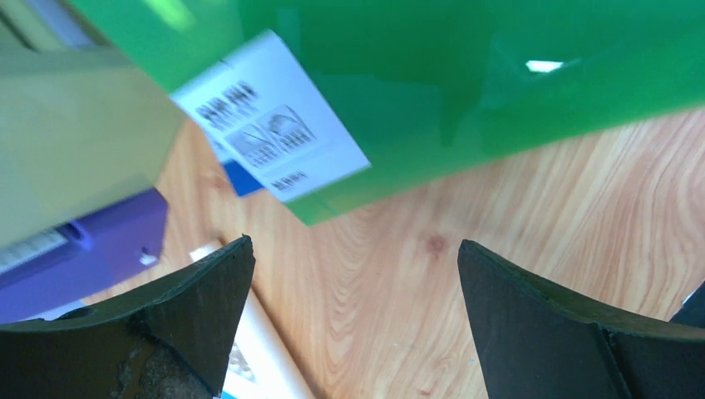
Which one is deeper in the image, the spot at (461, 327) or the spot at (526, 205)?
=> the spot at (461, 327)
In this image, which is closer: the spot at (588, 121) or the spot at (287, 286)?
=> the spot at (588, 121)
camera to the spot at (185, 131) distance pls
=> 27.7 cm
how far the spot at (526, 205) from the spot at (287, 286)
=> 19.6 cm
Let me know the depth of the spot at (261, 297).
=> 31.8 cm
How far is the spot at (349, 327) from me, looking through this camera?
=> 28.0 cm
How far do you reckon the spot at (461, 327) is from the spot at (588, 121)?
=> 14.3 cm
